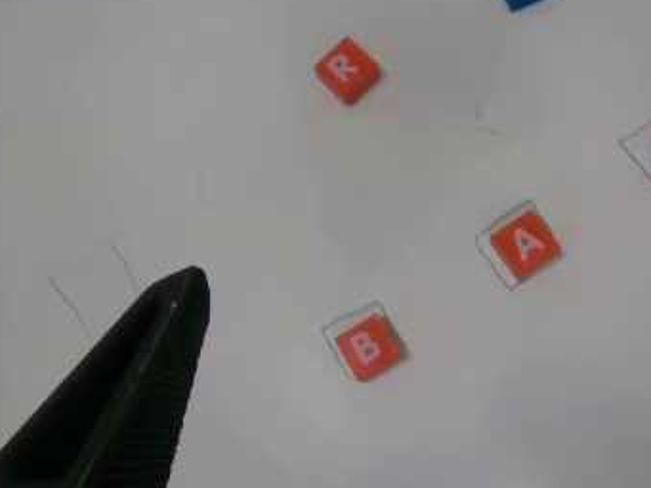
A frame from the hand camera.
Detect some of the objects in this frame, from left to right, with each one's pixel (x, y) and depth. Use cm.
1. red letter block: [348, 71], 38.8 cm
2. red letter block: [369, 347], 36.6 cm
3. red letter block: [525, 244], 36.4 cm

